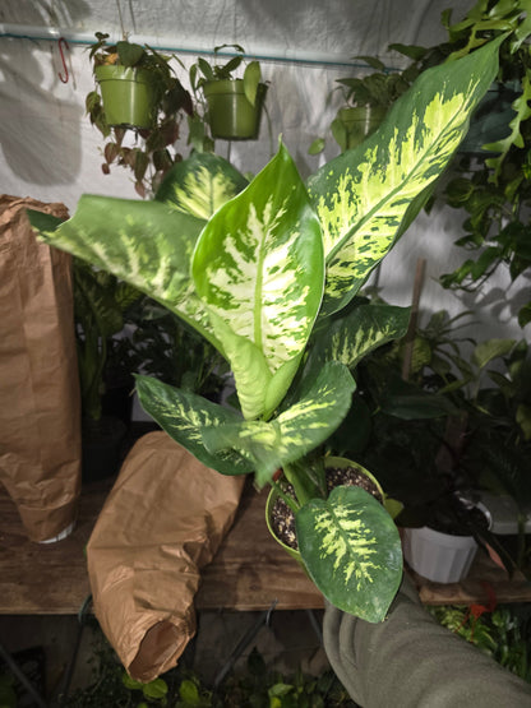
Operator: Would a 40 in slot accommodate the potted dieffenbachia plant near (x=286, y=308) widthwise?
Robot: yes
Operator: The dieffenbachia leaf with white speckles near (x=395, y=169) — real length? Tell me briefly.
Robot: The longest measurement of the dieffenbachia leaf with white speckles near (x=395, y=169) is around 12.2 in.
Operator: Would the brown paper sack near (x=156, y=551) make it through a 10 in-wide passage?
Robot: yes
